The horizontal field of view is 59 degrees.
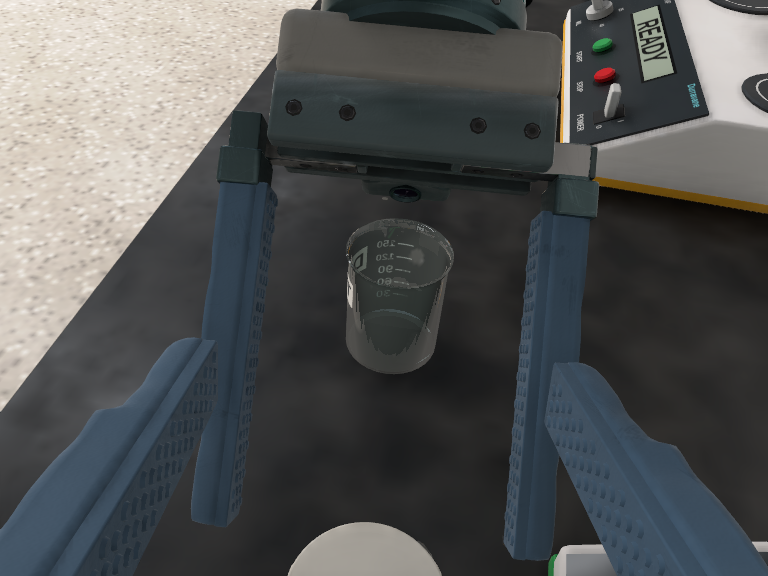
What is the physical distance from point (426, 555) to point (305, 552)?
0.04 m

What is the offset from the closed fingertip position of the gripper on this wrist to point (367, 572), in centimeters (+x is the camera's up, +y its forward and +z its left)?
(-8.1, 8.2, 0.6)

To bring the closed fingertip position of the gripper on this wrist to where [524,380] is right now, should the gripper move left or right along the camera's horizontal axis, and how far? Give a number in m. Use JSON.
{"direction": "right", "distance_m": 0.041}

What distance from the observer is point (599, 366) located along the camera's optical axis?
1.435 ft

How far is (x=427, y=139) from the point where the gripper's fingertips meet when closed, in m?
0.07

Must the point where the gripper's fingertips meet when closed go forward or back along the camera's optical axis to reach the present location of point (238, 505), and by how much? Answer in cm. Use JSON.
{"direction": "forward", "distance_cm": 3.5}

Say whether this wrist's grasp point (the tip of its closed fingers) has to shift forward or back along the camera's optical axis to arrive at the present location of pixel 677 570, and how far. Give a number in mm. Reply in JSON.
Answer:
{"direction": "back", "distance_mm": 70}

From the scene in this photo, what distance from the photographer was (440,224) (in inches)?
21.10

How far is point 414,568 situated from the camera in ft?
0.82

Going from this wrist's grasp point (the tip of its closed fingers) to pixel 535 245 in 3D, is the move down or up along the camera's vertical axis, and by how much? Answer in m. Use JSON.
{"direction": "up", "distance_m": 0.036}

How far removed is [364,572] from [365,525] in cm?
1.8

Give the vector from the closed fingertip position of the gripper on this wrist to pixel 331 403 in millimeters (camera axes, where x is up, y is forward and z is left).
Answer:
(-45, 236, 31)

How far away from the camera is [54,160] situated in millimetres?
2089

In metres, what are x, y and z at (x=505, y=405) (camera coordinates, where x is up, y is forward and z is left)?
(-0.071, 0.410, -0.073)

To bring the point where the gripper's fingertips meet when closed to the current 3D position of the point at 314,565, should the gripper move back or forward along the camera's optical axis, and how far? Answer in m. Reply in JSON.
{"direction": "forward", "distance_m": 0.082}

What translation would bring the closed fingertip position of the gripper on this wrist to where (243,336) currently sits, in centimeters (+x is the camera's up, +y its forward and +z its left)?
(0.9, 2.9, 4.1)

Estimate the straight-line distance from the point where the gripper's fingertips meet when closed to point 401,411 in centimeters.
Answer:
24.0

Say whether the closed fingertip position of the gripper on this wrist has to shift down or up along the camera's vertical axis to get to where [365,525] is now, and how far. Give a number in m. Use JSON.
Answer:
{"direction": "down", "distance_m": 0.069}

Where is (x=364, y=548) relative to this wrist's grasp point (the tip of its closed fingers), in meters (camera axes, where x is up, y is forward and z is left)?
(-0.075, 0.088, 0.007)
